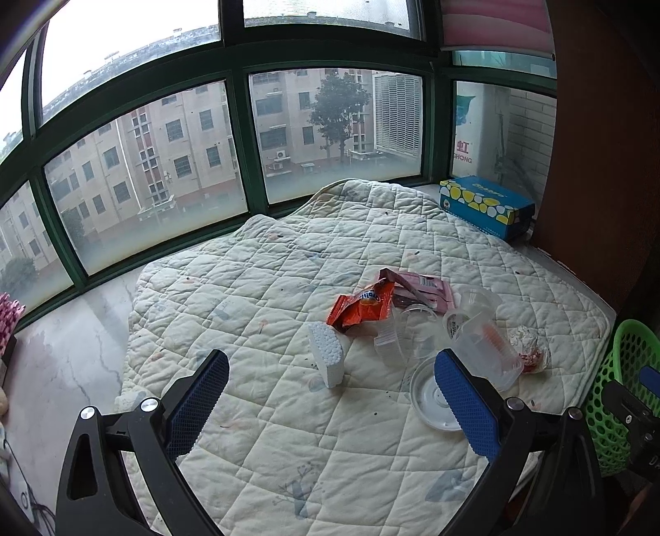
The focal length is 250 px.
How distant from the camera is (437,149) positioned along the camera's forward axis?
742 millimetres

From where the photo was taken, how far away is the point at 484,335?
0.27 meters

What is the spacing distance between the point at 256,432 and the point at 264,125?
2.116 ft

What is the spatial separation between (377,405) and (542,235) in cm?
53.6

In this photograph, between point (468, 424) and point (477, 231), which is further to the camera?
point (477, 231)

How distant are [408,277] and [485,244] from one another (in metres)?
0.24

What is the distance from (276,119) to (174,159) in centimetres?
27.7

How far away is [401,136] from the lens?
2.368 feet

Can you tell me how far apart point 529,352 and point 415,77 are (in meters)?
0.84

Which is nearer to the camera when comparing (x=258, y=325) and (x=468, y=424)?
(x=468, y=424)

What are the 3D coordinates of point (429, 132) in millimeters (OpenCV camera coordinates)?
(341, -506, 713)

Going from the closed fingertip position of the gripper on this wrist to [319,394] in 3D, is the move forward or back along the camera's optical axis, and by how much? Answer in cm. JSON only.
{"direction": "forward", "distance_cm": 13.9}

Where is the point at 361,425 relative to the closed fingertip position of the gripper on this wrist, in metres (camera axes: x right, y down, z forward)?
(0.034, 0.118, 0.105)

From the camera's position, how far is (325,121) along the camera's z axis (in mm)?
603

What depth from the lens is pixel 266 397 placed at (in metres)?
0.27

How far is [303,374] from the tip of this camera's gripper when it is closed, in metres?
0.18

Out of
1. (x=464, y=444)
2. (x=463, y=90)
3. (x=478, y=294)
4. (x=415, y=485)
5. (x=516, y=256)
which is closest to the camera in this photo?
(x=415, y=485)

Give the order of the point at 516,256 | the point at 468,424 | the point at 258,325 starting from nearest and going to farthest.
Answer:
the point at 468,424 → the point at 258,325 → the point at 516,256

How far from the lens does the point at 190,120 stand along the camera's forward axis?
17.85 inches

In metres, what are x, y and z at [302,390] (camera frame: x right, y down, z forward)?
(-0.032, 0.128, 0.275)

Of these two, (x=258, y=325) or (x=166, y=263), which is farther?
(x=166, y=263)

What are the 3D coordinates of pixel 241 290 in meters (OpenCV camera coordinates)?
(-0.154, 0.018, 0.424)

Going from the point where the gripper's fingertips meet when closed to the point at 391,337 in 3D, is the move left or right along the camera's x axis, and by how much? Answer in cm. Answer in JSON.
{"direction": "right", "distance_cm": 6.8}

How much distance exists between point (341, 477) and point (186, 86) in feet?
2.45

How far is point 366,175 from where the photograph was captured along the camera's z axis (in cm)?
75.8

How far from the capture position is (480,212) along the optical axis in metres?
0.50

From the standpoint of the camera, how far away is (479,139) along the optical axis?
2.600ft
